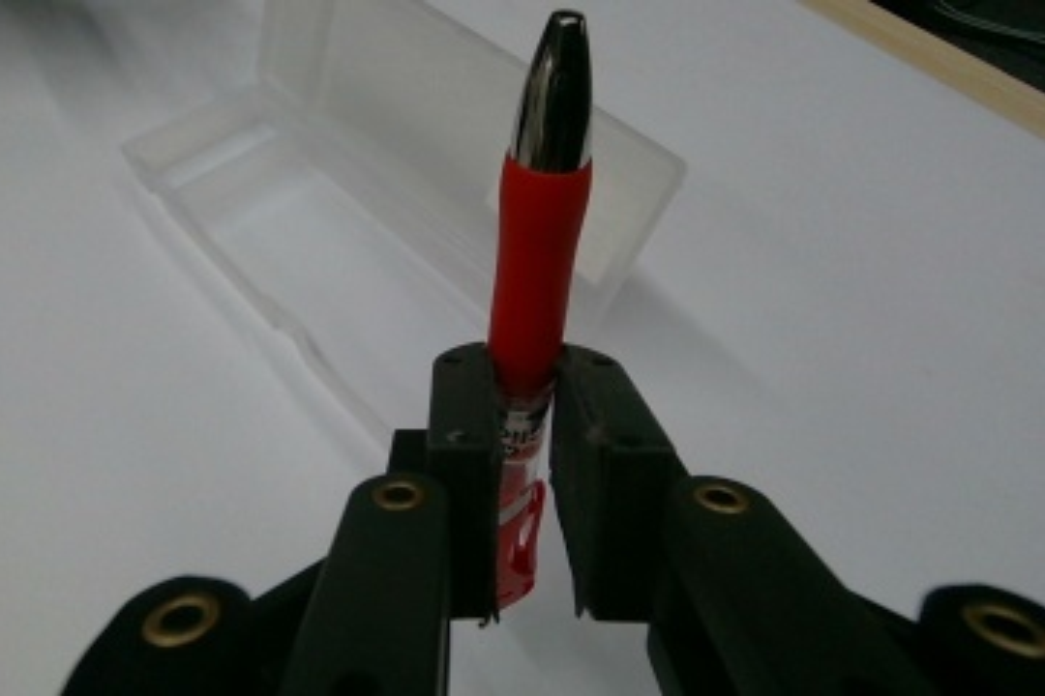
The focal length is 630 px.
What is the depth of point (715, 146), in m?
0.31
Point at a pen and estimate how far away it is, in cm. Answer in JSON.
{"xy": [547, 166], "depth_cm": 8.1}
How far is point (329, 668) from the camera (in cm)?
4.7
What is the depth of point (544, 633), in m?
0.19
